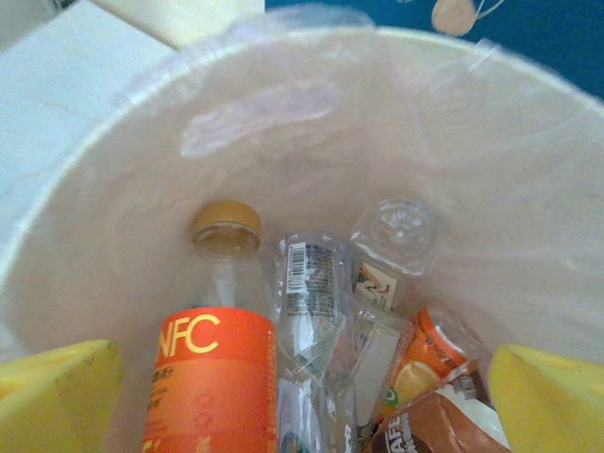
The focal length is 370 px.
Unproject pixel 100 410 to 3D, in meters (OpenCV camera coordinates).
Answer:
(-0.047, 0.043, 0.086)

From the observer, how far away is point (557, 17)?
0.263 m

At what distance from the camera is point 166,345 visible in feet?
0.546

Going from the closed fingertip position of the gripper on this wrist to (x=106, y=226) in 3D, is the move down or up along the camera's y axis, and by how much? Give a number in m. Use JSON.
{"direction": "up", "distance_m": 0.033}

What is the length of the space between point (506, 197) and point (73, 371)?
0.718 feet

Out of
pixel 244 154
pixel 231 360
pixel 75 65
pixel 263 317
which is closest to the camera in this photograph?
pixel 231 360

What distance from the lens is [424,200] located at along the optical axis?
25.6 cm

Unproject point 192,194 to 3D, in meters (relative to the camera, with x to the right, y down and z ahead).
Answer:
(-0.059, -0.017, 0.204)

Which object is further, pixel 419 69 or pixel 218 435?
pixel 419 69

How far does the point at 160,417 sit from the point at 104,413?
0.221 ft

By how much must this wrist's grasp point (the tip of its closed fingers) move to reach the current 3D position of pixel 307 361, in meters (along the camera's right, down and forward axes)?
(0.002, 0.038, 0.103)

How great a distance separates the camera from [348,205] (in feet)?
0.941

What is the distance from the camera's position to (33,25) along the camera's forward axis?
1.949 ft

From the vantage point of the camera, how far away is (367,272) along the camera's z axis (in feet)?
0.860

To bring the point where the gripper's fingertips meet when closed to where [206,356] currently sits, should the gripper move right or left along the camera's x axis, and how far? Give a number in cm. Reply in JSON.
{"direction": "left", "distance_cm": 4.2}

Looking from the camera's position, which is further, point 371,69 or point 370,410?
point 370,410

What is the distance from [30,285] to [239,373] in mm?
85

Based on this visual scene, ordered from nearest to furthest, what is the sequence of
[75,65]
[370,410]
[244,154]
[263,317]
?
1. [263,317]
2. [244,154]
3. [370,410]
4. [75,65]

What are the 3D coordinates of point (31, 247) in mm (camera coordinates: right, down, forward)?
(-87, 7, 119)

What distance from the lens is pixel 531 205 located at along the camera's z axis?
0.658ft

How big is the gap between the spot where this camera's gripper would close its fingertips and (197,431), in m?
0.077

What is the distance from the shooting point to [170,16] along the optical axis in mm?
503

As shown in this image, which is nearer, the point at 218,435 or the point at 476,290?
the point at 218,435

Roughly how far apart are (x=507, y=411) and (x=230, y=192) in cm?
18.3

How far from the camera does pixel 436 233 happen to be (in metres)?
0.266

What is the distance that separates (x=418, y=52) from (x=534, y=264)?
0.138m

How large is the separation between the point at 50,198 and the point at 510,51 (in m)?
0.336
